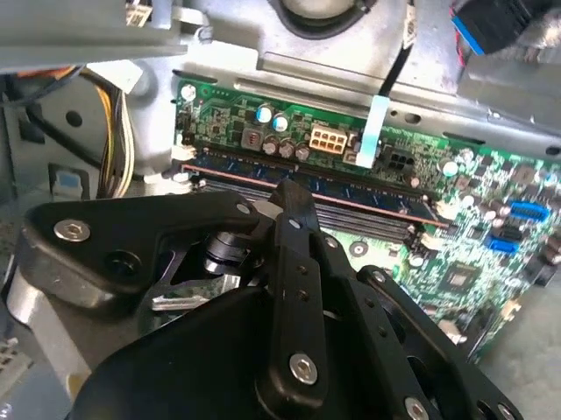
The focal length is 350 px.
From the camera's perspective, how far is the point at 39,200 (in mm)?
222

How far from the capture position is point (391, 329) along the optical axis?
0.08 metres

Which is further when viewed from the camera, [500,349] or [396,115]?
[500,349]

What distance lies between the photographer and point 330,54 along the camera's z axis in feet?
0.61

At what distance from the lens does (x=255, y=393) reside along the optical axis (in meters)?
0.06

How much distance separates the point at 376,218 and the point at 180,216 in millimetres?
143

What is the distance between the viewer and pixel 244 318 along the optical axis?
0.255 feet

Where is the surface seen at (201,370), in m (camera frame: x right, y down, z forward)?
(-0.014, 0.029, 0.061)

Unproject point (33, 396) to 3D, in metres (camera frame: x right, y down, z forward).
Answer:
(-0.091, 0.070, 0.127)

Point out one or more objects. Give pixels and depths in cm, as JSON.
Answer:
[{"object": "ram", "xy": [367, 193], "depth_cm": 18.5}]

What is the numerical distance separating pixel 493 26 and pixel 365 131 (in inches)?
2.56

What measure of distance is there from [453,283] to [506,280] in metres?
0.03

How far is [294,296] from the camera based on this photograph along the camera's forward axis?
0.08 m

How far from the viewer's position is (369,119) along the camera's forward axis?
0.566ft

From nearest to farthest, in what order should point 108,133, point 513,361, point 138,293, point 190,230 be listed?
point 138,293, point 190,230, point 108,133, point 513,361

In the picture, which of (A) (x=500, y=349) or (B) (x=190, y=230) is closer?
(B) (x=190, y=230)

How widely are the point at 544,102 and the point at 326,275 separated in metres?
0.10

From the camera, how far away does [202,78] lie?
0.19 m
